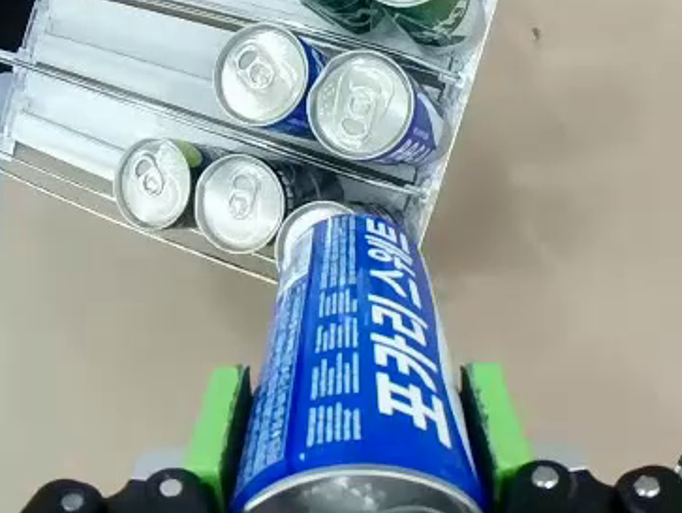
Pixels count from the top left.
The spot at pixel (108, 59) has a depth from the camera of 50.4 cm.
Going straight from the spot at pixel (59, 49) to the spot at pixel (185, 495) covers 50.9 cm.
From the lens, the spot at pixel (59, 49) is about 51.8 cm away.
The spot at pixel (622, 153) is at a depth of 40.9 cm.
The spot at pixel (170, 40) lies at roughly 48.7 cm from the camera.
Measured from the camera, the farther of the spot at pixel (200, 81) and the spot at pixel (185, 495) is the spot at pixel (200, 81).
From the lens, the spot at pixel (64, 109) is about 52.0 cm away.
